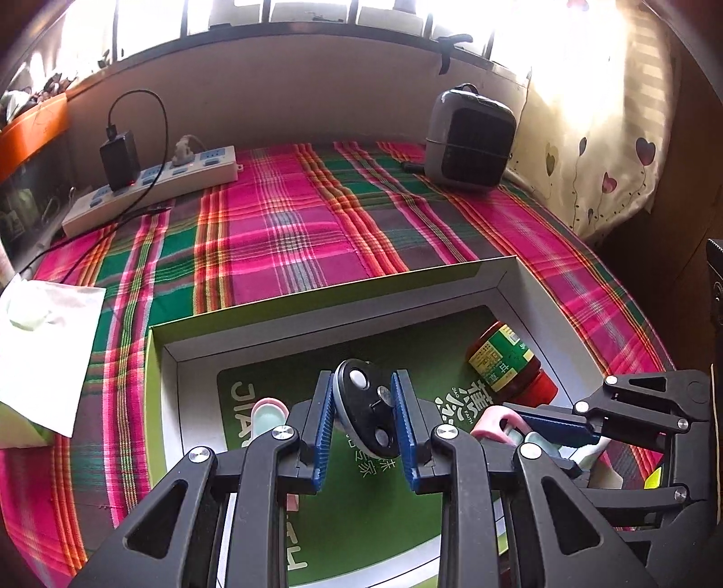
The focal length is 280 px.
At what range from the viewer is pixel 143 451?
0.100 metres

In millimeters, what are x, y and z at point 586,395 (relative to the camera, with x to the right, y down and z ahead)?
(154, 59, 136)

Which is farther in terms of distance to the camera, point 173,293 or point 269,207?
point 269,207

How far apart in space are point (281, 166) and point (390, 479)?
35.1cm

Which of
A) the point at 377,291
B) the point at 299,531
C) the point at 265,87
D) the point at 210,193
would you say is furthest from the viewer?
the point at 265,87

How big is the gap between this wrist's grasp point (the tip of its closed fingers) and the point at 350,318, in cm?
4.1

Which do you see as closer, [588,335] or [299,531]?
[299,531]

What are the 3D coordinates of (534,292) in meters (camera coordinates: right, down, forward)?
(0.126, -0.011, 0.173)

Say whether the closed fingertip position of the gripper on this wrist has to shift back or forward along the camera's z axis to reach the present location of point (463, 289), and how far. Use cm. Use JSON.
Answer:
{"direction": "forward", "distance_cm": 5.7}

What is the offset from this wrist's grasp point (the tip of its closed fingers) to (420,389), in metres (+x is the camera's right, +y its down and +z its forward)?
(0.033, 0.011, 0.017)

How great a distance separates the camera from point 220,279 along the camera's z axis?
180 mm

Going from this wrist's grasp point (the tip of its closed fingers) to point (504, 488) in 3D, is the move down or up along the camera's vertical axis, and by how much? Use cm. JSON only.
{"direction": "down", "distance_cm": 1.9}

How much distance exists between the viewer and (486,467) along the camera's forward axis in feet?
0.199

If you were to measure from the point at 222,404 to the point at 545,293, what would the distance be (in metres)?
0.213

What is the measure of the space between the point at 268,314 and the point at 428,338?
0.097 m

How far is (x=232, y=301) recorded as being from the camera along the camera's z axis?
0.558 feet

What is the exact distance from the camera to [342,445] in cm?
12.3

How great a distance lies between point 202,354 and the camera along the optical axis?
0.133 m

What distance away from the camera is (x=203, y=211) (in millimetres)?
235

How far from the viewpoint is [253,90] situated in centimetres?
31.8

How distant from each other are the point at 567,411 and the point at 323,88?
0.506 meters

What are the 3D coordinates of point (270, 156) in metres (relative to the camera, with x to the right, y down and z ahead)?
(-0.128, -0.214, 0.340)

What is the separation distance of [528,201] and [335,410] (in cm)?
44.5

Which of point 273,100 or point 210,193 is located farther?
point 273,100

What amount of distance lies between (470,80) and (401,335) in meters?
0.541

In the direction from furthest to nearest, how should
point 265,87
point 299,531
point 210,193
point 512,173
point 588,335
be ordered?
1. point 512,173
2. point 265,87
3. point 210,193
4. point 588,335
5. point 299,531

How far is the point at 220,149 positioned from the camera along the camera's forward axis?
29.4cm
